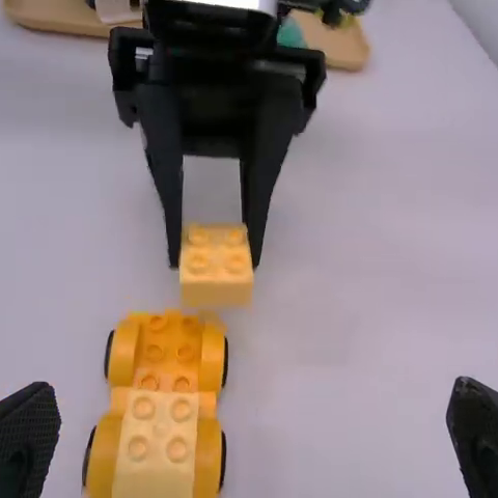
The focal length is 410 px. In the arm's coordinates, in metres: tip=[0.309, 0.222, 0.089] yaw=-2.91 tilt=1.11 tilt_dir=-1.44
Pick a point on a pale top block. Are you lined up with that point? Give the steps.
Pale top block: at (158, 440)
Spot straight below the gripper: (208, 471)
Gap right in the picture: about -0.022 m
Gap up in the picture: about 0.010 m
Picture right, in the arm's axes = (cos(yaw), sin(yaw)) = (cos(-2.91), sin(-2.91)) = (-0.973, -0.230)
Picture up, in the arm's axes = (-sin(yaw), cos(yaw)) = (0.230, -0.973)
Move = gap right * picture right + gap up * picture up = -0.022 * (-0.973, -0.230) + 0.010 * (0.230, -0.973) = (0.024, -0.005) m
New position = tip + move = (0.309, 0.222) + (0.024, -0.005) = (0.333, 0.217) m
Distance to move = sqrt(0.024^2 + (-0.005)^2) = 0.025 m
Lined up (within 0.02 m)? 0.025 >= 0.02, so no
